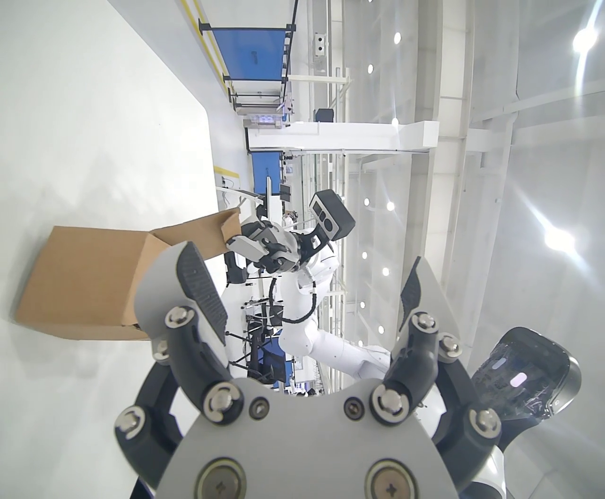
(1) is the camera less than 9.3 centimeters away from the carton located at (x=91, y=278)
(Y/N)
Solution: N
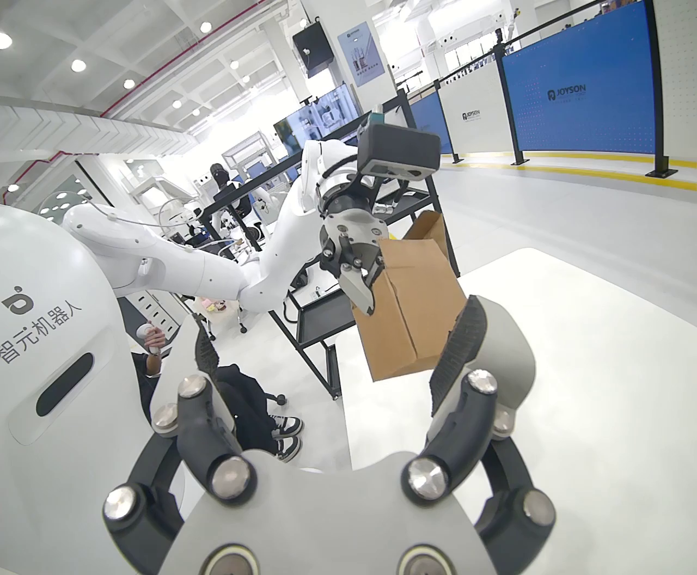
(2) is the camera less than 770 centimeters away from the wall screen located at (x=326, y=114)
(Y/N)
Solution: Y
